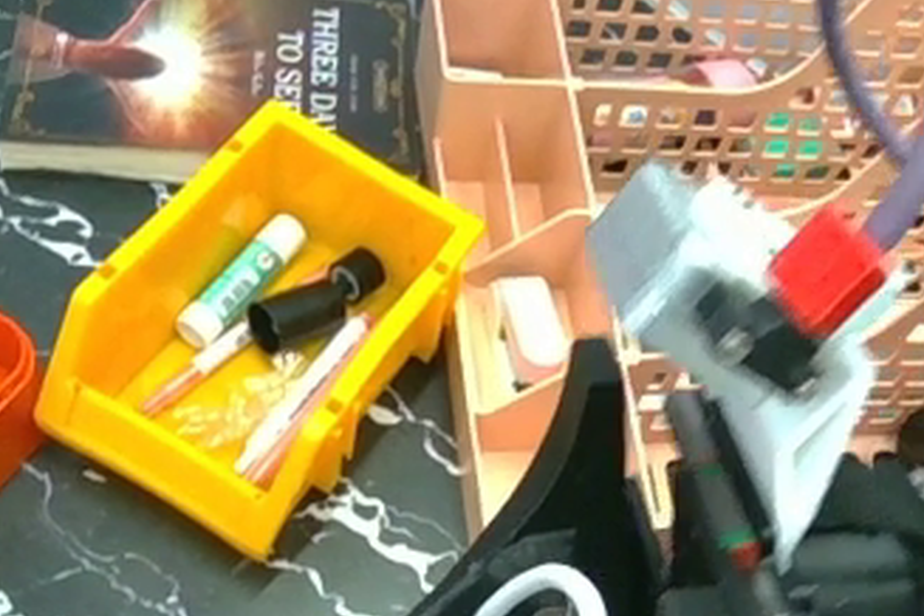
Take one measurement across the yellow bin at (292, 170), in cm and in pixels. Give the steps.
True span ≈ 18.5 cm
Edges: (153, 491), (358, 150)
Span in the image = √((358 − 153)² + (491 − 150)²) = 398 px
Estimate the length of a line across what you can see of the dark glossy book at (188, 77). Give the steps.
True span ≈ 20.3 cm
Edges: (13, 62), (404, 96)
Span in the image = √((404 − 13)² + (96 − 62)²) = 392 px
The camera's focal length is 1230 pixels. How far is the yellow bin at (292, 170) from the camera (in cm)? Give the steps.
Depth = focal length × true span / span in the image = 1230 × 18.5 / 398 = 57.2 cm
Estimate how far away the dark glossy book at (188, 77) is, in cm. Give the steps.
Depth = focal length × true span / span in the image = 1230 × 20.3 / 392 = 63.7 cm
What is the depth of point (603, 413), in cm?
30.6
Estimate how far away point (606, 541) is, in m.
0.329
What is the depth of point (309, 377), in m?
0.588
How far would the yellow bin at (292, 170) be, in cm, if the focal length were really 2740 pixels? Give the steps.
Depth = focal length × true span / span in the image = 2740 × 18.5 / 398 = 127.4 cm
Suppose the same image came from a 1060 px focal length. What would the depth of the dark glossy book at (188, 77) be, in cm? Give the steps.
Depth = focal length × true span / span in the image = 1060 × 20.3 / 392 = 54.9 cm
